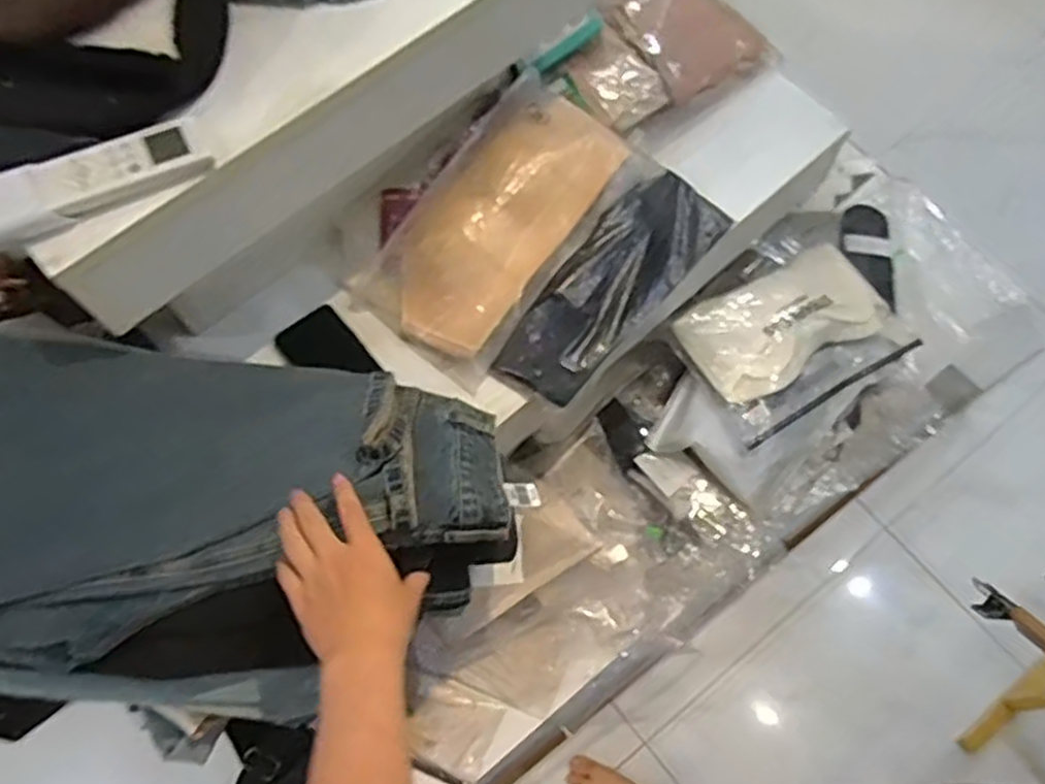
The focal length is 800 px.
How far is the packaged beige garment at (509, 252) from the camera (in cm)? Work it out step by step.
Edge pixels: (581, 107), (407, 343)
Physical size ≈ 34.7 cm
Size in pixels = √((581 − 407)² + (343 − 107)²) = 293 px
Depth = focal length × physical size ÷ size in pixels = 800 × 34.7 ÷ 293 = 94.7 cm
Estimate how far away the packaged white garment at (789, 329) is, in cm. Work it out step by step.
Edge pixels: (696, 372), (859, 274)
Physical size ≈ 26.8 cm
Size in pixels = √((859 − 696)² + (372 − 274)²) = 190 px
Depth = focal length × physical size ÷ size in pixels = 800 × 26.8 ÷ 190 = 112.8 cm
